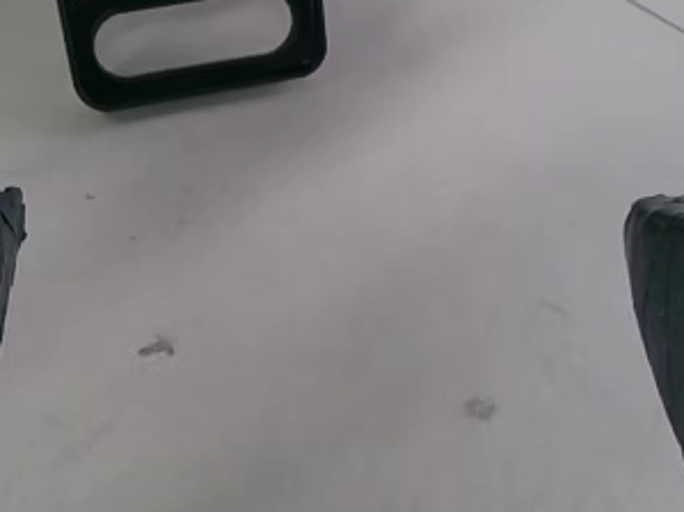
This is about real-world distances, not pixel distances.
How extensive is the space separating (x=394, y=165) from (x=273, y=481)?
91 mm

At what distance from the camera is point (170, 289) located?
208 millimetres

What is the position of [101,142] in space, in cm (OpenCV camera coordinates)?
(-6.4, -3.0, 23.5)

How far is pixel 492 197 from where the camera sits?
9.12 inches

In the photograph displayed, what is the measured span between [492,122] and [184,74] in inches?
3.34

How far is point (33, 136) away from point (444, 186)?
11.0cm

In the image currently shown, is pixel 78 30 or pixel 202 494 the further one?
pixel 78 30

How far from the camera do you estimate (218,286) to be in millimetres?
210

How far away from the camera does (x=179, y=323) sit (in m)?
0.202

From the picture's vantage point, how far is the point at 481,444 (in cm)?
18.7

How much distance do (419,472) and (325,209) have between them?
0.071m

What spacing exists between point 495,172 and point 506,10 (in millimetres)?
72

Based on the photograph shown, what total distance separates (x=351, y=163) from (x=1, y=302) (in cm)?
15.4

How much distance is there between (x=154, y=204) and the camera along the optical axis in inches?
8.80

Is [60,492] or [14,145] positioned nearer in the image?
[60,492]

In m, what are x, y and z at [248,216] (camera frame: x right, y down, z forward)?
(-0.023, -0.010, 0.223)

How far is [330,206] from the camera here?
0.742 ft

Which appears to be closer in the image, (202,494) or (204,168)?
(202,494)

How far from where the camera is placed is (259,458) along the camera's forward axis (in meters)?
0.184

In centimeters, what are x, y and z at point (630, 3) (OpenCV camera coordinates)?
(9.0, -8.0, 28.8)

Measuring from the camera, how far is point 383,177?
0.765 feet
